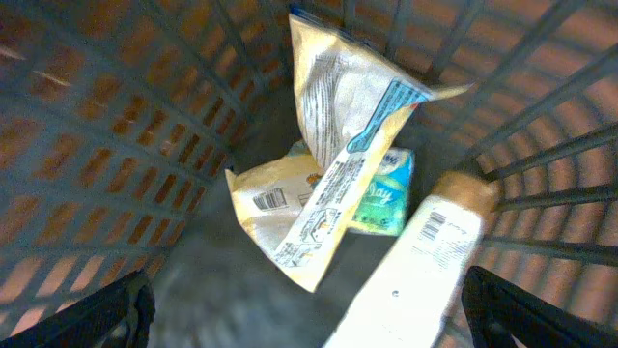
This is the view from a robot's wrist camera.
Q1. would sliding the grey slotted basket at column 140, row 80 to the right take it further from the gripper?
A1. Nope.

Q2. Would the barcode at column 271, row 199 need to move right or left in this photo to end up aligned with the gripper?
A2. right

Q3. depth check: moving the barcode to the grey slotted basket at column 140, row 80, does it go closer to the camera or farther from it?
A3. closer

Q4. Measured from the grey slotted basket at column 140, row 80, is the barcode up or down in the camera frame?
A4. down

